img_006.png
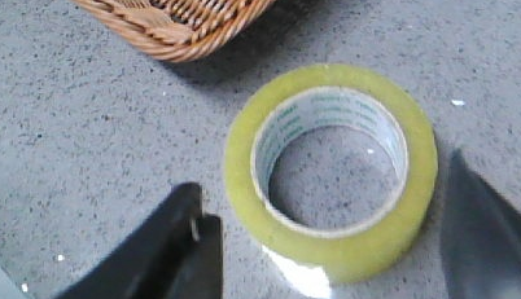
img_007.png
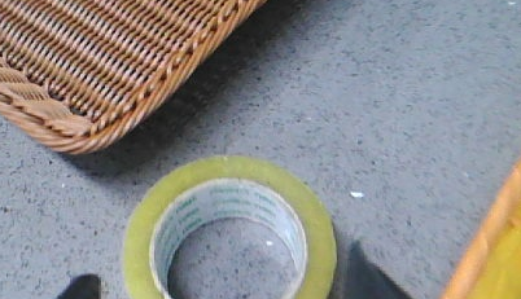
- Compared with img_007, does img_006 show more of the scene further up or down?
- down
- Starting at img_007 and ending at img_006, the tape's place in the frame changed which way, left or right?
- right
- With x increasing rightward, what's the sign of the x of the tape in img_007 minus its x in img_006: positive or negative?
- negative
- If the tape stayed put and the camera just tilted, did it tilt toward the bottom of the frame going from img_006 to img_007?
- no
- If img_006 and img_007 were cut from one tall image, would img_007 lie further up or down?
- up
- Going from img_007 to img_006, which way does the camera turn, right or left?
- left
